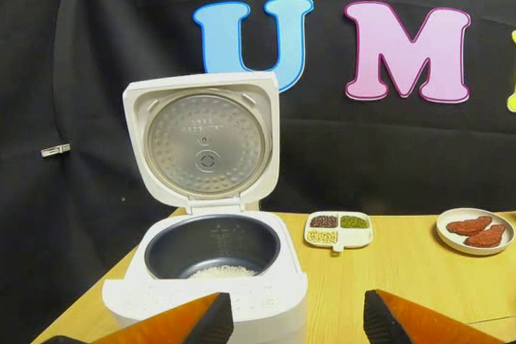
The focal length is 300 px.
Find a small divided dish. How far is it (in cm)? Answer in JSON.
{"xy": [337, 230], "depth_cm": 69.3}
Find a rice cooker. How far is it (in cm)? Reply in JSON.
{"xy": [212, 285], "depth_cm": 28.0}
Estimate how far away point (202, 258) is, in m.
0.494
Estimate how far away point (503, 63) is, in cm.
65.1
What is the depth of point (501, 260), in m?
0.517
